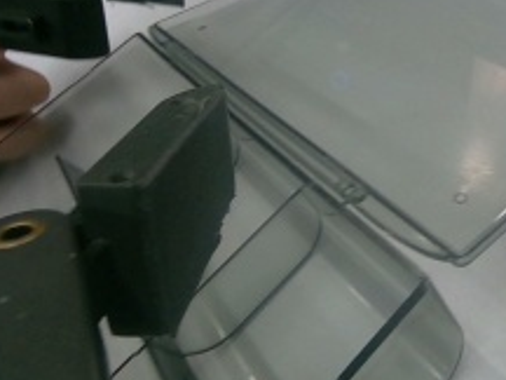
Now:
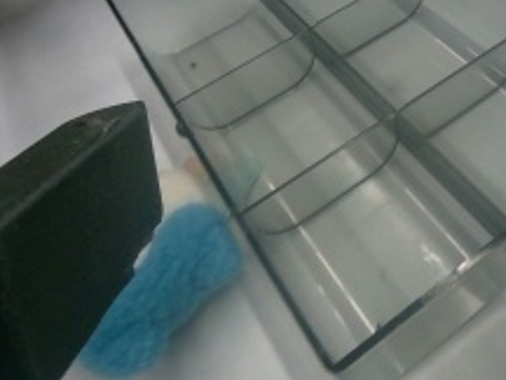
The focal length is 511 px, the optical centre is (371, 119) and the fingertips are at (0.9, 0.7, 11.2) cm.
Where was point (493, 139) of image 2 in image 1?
[300, 329]
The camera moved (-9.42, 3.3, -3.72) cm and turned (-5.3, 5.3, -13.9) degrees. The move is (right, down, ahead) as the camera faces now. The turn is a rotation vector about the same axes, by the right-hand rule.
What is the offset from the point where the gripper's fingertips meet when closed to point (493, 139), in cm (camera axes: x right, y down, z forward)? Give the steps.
Match in image 1: (300, 329)
Lens distortion: small
Corrected for the turn = (300, 329) rotated by (5.3, -5.3, 13.9) degrees = (212, 252)
Shift in x = 212 − 493 = -281 px
Pixels from centre = 212 − 371 = -159 px
Depth = (focal length × move right − pixels from centre × move ahead) ÷ shift = (511 × (-9.42) − (-159) × (-3.72)) ÷ (-281) = (-4813.62 − 591.48) ÷ (-281) = -5405.1 ÷ (-281) = 19.2 cm
Right of the camera = (x − centre x) × depth ÷ focal length = (493 − 371) × 19.2 ÷ 511 = 4.6 cm
Down from the camera = (y − centre y) × depth ÷ focal length = (139 − 119) × 19.2 ÷ 511 = 0.8 cm
Offset = (right, down, depth) − fingertips = (4.6, 0.8, 19.2) − (0.9, 0.7, 11.2) = (3.7, 0.1, 8.0) cm
Between the fingers? no
